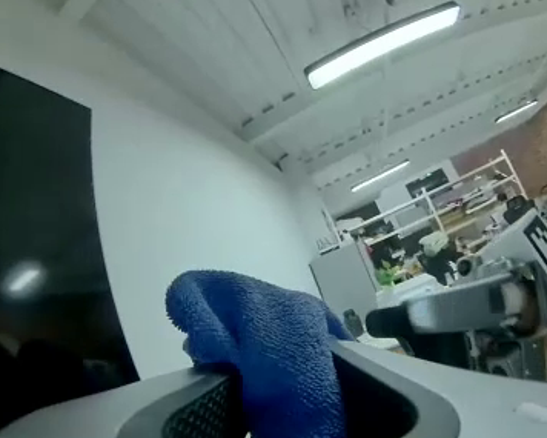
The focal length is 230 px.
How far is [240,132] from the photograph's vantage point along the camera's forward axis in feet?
7.21

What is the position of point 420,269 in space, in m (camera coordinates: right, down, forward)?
(2.231, 0.751, 3.098)

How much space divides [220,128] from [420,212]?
12.725 ft

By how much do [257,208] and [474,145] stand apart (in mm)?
4592

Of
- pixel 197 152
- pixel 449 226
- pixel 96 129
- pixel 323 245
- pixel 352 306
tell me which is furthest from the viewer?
pixel 449 226

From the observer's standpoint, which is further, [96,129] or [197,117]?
[197,117]

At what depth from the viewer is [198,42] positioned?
4.085 ft

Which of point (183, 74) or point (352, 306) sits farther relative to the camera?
point (352, 306)

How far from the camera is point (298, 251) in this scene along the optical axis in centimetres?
214.8

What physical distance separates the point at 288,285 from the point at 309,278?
1.723ft

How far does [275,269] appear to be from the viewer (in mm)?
1519

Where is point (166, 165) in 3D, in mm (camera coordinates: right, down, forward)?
(-486, -249, 1003)

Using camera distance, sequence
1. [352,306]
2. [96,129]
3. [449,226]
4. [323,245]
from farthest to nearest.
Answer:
1. [449,226]
2. [323,245]
3. [352,306]
4. [96,129]

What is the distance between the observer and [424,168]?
155.38 inches

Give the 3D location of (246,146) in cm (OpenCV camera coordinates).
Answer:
(-26.1, -70.0, 219.5)

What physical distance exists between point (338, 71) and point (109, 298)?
1640 mm

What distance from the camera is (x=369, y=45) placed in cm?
116.8

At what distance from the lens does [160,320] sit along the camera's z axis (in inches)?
24.85

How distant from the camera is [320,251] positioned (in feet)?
8.41

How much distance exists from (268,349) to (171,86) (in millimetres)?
1732

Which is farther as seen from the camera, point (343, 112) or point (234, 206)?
point (343, 112)

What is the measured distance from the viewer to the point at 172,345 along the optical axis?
2.034 ft

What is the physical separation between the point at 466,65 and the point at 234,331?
12.005 ft
